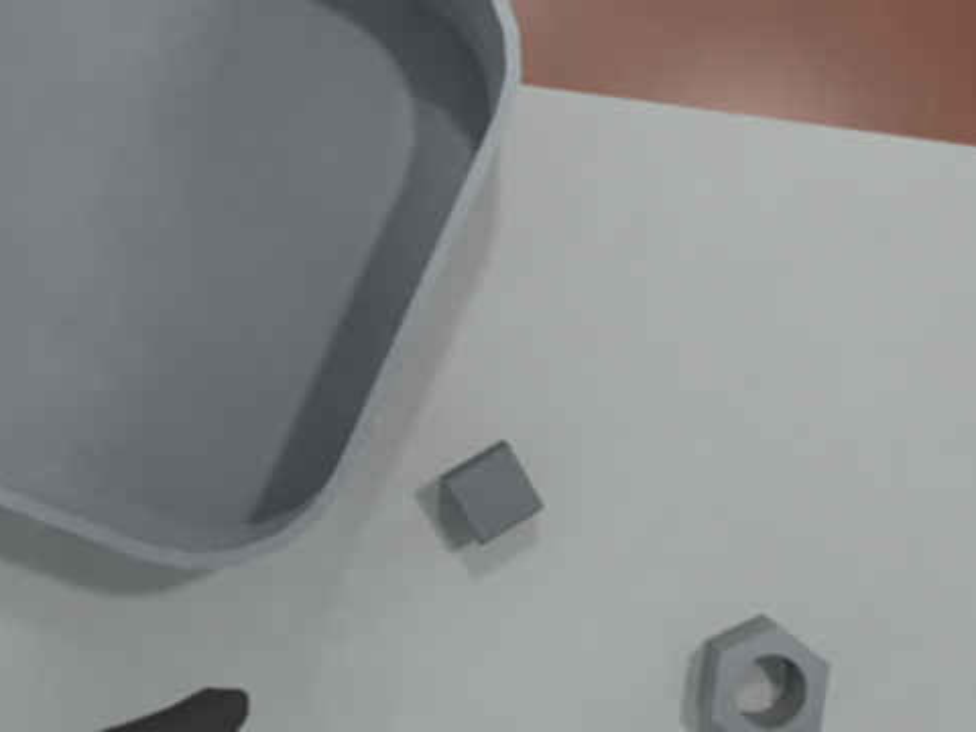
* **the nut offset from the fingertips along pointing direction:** 24 cm
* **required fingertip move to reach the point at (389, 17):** 9 cm left, 15 cm up, 24 cm forward
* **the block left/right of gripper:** left
